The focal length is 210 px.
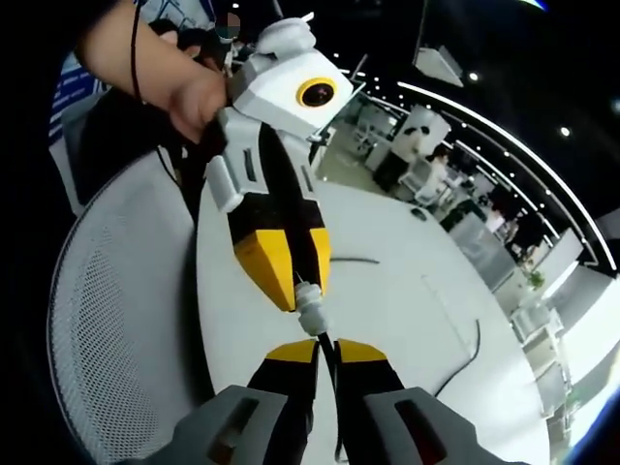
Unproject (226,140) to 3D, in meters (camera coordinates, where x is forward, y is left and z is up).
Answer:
(0.098, 0.053, 0.057)

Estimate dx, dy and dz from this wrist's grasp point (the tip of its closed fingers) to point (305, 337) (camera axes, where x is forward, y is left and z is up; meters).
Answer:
(0.161, 0.025, -0.085)

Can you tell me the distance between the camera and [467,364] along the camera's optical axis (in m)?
0.359

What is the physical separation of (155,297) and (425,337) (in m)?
0.513

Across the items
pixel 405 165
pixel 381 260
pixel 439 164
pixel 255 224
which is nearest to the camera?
pixel 255 224

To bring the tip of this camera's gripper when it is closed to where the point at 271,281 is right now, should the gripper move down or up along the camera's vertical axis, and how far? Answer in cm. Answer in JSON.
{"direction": "up", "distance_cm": 4.0}

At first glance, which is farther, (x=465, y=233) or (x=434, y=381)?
(x=465, y=233)

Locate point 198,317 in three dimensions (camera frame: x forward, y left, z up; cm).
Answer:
(24.3, 17.4, -11.0)

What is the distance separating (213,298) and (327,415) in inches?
9.22

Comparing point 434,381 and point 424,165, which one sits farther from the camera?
point 424,165

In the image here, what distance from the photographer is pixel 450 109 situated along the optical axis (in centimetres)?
324.4

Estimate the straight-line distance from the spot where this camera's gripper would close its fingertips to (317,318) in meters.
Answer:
0.024

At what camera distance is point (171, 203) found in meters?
0.276

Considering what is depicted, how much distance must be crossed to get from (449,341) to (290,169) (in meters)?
0.538

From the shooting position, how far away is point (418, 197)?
2710 millimetres

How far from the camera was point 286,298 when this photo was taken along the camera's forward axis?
0.350ft

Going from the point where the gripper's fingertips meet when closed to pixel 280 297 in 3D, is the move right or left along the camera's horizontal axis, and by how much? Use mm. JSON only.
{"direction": "left", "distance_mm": 25}

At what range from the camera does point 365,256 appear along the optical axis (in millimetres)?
506

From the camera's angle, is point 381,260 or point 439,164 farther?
point 439,164

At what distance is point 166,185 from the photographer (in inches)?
10.04

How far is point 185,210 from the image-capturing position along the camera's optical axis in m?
0.324

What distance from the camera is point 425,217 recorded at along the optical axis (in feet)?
3.132

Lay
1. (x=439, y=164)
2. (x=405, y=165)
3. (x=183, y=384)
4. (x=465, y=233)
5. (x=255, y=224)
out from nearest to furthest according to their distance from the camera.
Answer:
(x=255, y=224), (x=183, y=384), (x=465, y=233), (x=439, y=164), (x=405, y=165)

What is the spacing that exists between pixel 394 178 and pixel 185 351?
3524 mm

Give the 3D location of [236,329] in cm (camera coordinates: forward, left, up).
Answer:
(25.0, 11.4, -12.4)

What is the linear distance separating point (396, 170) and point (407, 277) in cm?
310.7

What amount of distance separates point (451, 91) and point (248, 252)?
15.584ft
